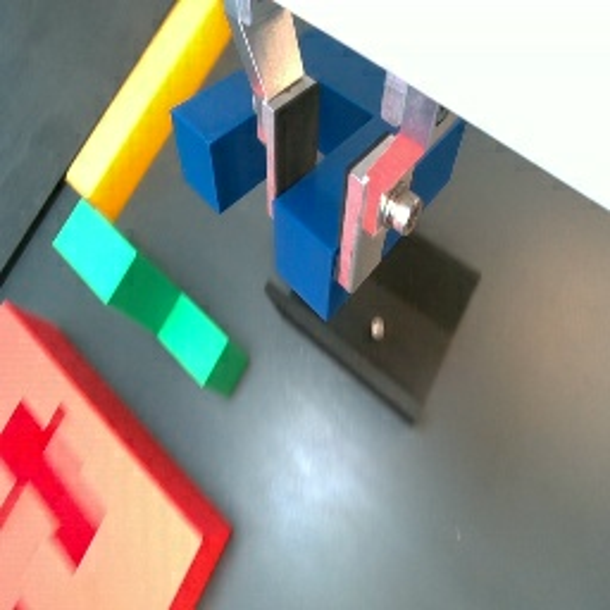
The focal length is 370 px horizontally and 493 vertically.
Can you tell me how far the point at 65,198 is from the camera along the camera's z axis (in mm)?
393

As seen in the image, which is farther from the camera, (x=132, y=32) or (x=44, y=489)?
(x=132, y=32)

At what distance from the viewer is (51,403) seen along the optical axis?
0.272 meters

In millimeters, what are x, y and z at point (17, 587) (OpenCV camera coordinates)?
(-184, 138, 244)

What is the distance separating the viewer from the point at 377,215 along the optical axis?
0.376 ft

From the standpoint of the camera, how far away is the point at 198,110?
18.1 centimetres

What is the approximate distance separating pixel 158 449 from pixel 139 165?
21.0 centimetres

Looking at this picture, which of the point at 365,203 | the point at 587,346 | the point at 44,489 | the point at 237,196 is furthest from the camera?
the point at 44,489

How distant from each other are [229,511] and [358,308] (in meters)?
0.151

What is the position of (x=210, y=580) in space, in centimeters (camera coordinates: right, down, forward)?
(-6.4, 15.0, 27.1)

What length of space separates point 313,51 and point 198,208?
17.6cm

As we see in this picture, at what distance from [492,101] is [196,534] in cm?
23.0

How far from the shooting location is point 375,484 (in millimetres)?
263

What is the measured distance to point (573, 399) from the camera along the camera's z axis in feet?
0.818

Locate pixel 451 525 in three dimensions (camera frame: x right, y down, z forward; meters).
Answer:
(0.102, 0.109, 0.247)

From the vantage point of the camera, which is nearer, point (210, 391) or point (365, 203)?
point (365, 203)

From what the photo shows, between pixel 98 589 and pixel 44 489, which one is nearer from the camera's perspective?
pixel 98 589

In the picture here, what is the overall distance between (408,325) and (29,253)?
1.250 ft

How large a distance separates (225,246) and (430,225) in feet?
0.577

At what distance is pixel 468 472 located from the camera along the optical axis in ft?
0.827

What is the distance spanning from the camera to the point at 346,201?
0.120m

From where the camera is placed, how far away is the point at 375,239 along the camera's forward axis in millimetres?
131

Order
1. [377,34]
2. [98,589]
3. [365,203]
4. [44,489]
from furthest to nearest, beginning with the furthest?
[44,489] > [98,589] > [365,203] > [377,34]
